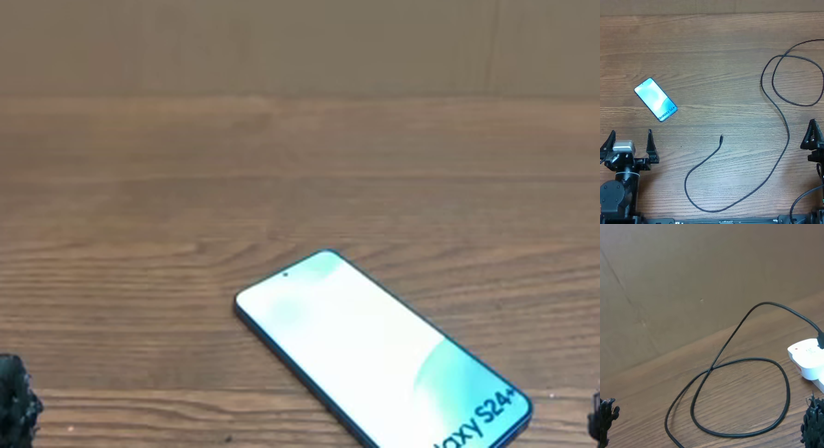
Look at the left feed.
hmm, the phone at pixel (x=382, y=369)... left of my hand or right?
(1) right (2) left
1

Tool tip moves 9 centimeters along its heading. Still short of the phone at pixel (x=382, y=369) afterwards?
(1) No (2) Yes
2

